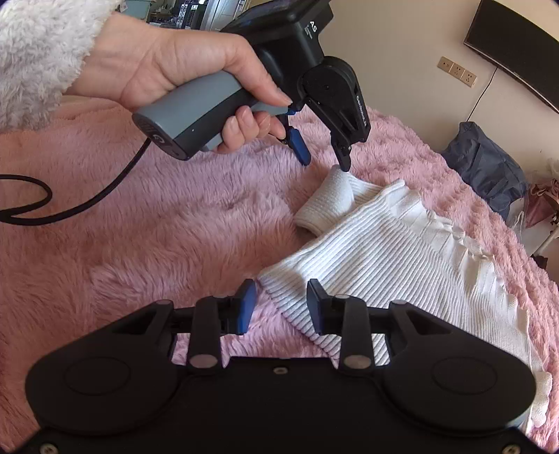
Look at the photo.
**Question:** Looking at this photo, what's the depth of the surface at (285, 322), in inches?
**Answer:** 6.3 in

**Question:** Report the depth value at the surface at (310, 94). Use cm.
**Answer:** 22.0 cm

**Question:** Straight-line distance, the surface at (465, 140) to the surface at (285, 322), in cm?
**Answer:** 139.7 cm

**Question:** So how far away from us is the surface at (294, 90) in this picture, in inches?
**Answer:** 8.6 in

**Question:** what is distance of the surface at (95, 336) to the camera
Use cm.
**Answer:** 5.4 cm

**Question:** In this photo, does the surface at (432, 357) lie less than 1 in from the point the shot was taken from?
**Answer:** No

